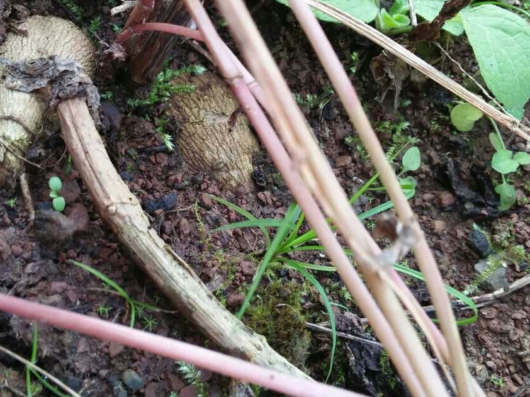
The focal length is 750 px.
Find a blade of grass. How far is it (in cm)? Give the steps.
Location: (412, 274)
Edges: (285, 262), (475, 305)
Size in the image = sqrt((475 - 285)^2 + (305 - 262)^2) = 195 px
Physical size: about 9.6 cm
Distance = focal length * physical size / size in the image = 750 * 9.6 / 195 = 36.9 cm
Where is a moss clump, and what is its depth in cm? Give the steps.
Location: (282, 319)
Edges: (268, 282), (302, 369)
Size in the image = sqrt((302 - 268)^2 + (369 - 282)^2) = 93 px
Physical size: about 4.5 cm
Distance = focal length * physical size / size in the image = 750 * 4.5 / 93 = 36.3 cm
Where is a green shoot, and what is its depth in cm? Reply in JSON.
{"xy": [29, 383], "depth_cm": 31.4}
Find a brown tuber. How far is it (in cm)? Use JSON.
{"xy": [18, 103], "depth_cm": 36.0}
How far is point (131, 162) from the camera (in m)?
0.392
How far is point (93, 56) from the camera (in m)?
0.401
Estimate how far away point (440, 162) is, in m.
0.459
